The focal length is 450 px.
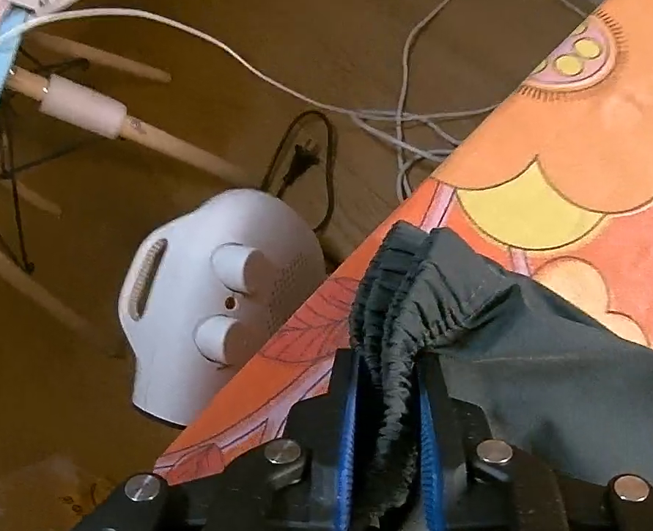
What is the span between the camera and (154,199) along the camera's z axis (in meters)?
0.698

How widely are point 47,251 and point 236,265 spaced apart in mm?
692

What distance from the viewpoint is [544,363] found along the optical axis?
0.113 meters

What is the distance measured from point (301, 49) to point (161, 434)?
0.617 m

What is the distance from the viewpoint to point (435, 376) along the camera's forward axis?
0.331 ft

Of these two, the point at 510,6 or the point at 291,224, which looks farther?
the point at 510,6

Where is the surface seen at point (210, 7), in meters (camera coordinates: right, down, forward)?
(-0.243, -0.504, 0.773)

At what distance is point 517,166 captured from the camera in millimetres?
144

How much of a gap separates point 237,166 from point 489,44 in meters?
0.376

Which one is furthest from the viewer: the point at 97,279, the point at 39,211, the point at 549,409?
the point at 39,211

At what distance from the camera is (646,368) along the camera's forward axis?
0.103 metres

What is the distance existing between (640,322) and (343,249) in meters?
0.434

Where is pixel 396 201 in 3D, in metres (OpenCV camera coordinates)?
(0.081, -0.076, 0.524)

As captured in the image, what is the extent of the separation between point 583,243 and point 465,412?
75mm

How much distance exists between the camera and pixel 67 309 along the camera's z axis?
555 millimetres

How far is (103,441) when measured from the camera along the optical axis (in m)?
0.656

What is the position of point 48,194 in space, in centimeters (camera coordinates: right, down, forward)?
(-61.1, -14.7, 84.1)

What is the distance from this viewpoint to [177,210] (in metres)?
0.673

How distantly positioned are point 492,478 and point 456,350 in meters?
0.053

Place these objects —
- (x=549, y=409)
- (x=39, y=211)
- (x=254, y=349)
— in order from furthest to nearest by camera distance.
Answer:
(x=39, y=211), (x=254, y=349), (x=549, y=409)

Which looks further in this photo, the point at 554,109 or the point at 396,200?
the point at 396,200

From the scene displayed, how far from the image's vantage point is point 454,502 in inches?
2.59

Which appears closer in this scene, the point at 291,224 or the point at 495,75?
the point at 291,224
